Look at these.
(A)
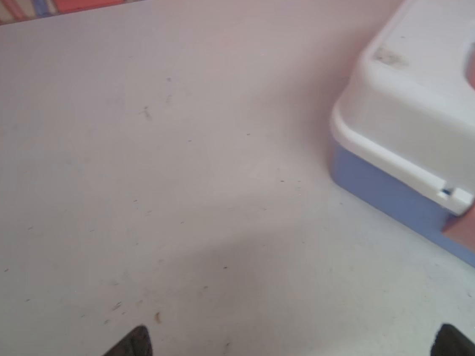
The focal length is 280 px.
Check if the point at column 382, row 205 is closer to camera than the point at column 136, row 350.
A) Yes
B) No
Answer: B
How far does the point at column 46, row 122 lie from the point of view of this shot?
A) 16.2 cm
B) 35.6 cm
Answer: B
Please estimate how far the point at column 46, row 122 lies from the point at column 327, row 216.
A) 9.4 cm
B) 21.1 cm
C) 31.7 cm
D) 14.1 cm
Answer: C
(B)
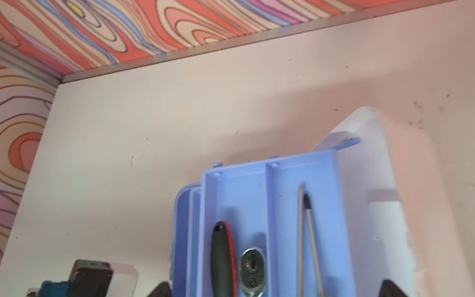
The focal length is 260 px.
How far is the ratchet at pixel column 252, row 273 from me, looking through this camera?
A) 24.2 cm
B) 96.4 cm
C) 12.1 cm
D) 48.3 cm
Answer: A
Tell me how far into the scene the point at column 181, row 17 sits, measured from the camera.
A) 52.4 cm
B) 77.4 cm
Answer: A
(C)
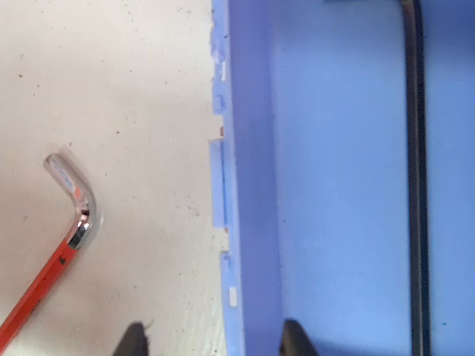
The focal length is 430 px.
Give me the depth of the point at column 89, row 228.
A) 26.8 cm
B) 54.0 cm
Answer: A
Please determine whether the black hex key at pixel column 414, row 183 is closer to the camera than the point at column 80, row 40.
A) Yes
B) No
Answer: A
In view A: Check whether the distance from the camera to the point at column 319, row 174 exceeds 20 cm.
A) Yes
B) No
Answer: A
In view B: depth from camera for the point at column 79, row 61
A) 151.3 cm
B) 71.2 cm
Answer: B
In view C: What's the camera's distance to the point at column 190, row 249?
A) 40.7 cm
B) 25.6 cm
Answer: B
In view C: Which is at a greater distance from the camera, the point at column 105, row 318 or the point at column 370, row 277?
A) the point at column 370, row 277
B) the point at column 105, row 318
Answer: B
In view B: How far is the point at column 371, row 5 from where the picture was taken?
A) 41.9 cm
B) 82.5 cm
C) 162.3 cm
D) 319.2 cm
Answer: A
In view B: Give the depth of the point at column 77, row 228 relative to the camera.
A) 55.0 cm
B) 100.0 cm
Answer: A
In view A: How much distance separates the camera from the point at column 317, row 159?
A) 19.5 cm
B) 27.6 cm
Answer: B
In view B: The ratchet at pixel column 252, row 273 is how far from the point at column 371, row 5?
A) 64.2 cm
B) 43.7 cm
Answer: B
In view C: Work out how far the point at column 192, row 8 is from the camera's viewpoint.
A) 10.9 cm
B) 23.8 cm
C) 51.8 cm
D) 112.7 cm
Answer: B
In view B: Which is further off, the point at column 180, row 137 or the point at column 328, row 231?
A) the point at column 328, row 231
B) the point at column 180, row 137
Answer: B
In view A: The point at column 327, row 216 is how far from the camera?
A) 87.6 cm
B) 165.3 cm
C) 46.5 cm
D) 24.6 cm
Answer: D
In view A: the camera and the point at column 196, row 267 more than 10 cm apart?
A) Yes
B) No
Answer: A
